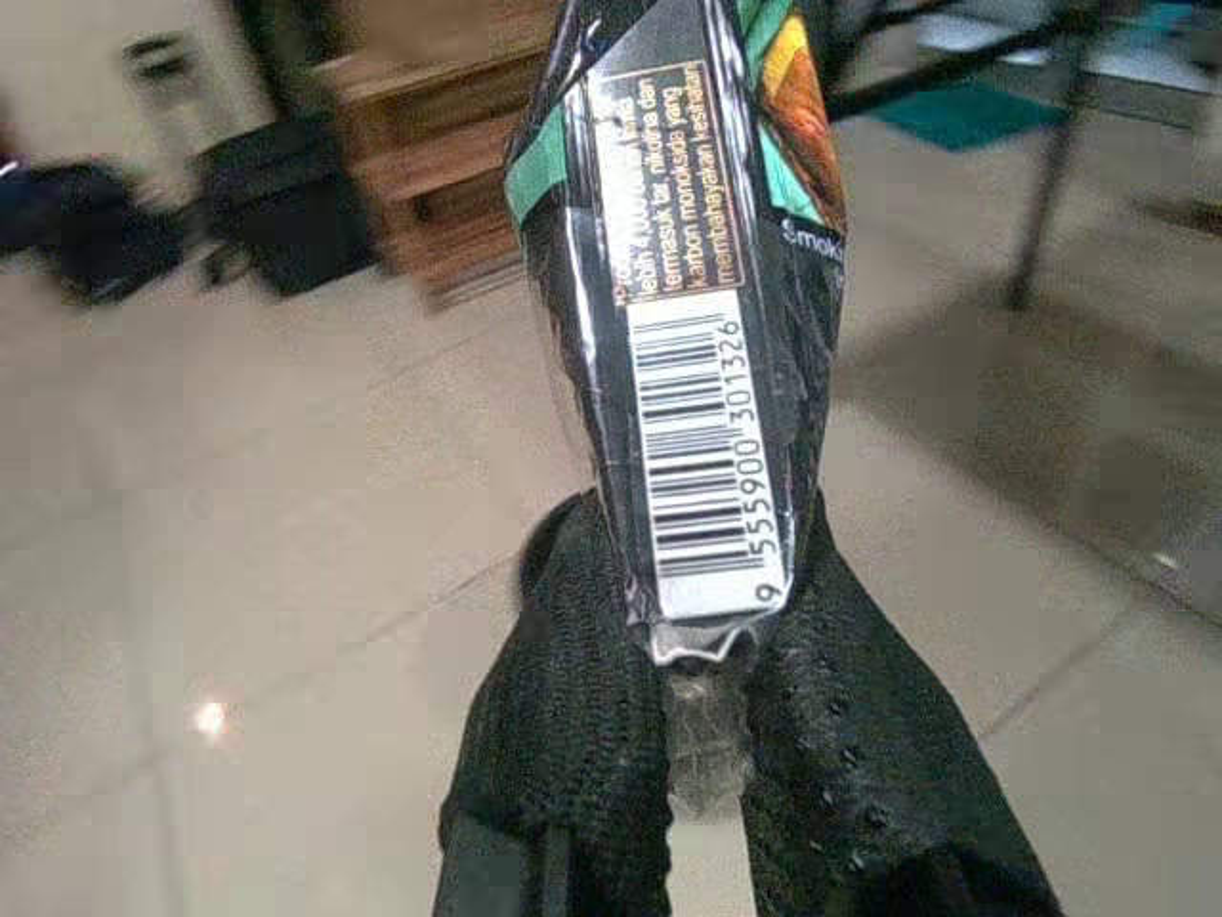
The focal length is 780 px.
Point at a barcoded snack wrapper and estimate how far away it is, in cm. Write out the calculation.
Location: (673, 180)
Opposite edges: (558, 341), (839, 304)
Size in pixels = √((839 - 558)² + (341 - 304)²) = 283 px
True size ≈ 2.7 cm
Distance from the camera = focal length · true size / size in pixels = 780 · 2.7 / 283 = 7.4 cm
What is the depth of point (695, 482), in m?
0.067
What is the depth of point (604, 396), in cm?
7.1
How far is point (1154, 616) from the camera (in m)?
0.898
